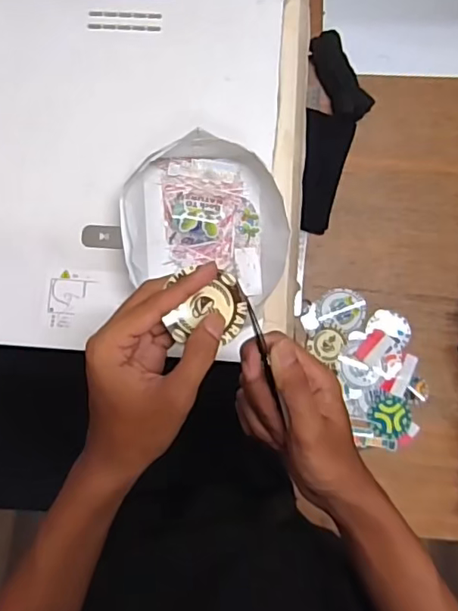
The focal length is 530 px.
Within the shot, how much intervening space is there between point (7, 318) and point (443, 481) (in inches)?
22.60

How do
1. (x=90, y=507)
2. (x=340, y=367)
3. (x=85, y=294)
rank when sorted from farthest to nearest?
1. (x=340, y=367)
2. (x=85, y=294)
3. (x=90, y=507)

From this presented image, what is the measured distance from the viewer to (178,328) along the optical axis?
1.215ft

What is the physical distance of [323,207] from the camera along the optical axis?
2.420 feet

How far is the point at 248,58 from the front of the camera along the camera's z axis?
1.877ft

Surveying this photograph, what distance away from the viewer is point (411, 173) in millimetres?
743

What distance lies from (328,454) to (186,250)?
0.844 feet

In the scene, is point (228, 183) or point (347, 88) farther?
point (347, 88)

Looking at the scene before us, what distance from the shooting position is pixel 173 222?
1.773ft

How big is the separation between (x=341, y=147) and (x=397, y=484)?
1.479 ft

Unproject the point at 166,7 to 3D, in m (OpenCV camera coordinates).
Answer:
(-0.071, -0.335, 0.569)

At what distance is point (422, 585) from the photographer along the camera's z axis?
0.398 meters

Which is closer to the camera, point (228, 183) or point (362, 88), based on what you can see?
point (228, 183)

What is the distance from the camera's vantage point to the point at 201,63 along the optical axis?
0.569 m

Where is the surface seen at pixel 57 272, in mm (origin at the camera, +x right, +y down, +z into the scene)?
(-183, -36, 547)

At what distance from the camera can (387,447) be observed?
0.727 meters

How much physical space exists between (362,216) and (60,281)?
41.6 cm

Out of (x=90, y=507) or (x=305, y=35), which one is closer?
(x=90, y=507)

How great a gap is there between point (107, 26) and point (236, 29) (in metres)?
0.144

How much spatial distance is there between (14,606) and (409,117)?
718mm

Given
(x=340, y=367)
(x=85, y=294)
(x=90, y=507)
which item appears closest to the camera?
(x=90, y=507)

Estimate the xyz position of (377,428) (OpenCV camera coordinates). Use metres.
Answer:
(0.186, 0.155, 0.721)

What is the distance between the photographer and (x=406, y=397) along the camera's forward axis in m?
0.724
